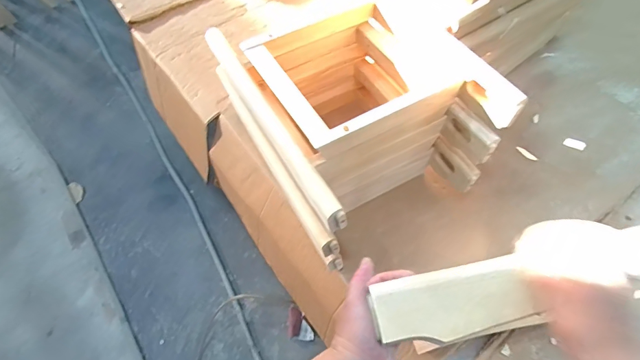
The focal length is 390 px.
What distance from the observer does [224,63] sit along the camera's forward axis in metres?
0.81

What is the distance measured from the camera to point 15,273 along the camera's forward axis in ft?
5.08

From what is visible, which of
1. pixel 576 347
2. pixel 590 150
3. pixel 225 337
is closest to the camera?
pixel 576 347

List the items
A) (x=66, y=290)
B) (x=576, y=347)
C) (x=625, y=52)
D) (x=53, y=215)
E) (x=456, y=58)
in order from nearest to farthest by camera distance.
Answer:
(x=576, y=347) < (x=456, y=58) < (x=625, y=52) < (x=66, y=290) < (x=53, y=215)

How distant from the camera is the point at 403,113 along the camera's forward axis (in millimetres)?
634

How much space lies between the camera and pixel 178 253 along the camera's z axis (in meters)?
1.56

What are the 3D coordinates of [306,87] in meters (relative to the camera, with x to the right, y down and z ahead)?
(-0.030, -0.205, 0.854)

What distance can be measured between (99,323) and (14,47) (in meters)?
1.76

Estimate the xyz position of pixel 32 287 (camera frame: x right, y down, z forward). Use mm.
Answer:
(-1139, 426, 1526)

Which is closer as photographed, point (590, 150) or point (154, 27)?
point (590, 150)

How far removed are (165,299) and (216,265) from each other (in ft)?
0.72

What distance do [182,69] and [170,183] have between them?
29.08 inches

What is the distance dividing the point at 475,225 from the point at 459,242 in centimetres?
5.3

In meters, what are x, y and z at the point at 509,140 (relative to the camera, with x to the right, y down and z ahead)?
(0.447, -0.093, 0.911)

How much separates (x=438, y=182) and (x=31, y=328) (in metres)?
1.55

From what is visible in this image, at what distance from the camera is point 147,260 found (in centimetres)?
155.2

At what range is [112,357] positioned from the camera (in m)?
1.34

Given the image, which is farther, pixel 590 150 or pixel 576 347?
pixel 590 150

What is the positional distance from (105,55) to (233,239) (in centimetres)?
131.0

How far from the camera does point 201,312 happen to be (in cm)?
139.1

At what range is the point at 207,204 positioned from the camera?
1637 mm

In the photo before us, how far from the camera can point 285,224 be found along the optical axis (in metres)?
0.84

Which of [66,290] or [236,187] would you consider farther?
[66,290]
